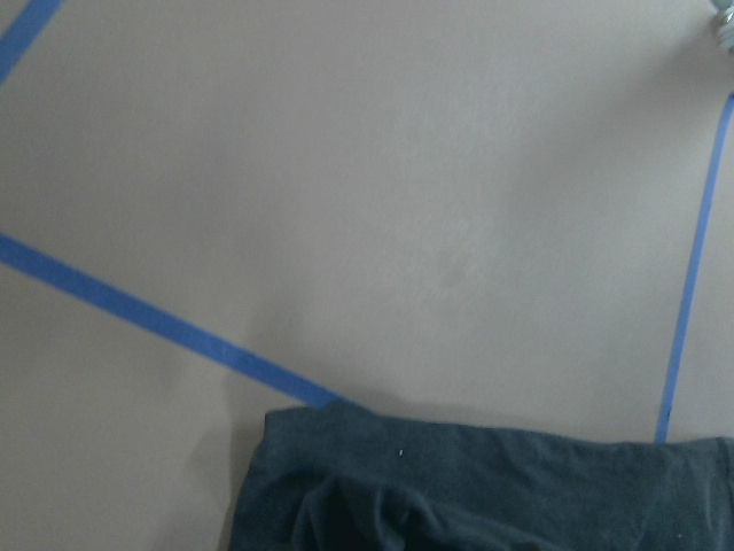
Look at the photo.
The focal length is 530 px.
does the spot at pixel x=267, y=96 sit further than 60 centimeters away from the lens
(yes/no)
no
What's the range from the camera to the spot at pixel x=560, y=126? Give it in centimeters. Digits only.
33.3
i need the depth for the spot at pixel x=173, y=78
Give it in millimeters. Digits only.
236
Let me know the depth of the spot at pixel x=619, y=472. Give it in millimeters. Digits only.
296
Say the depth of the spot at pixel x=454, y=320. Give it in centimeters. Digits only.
27.9
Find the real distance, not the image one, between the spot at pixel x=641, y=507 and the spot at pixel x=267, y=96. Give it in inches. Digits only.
11.7
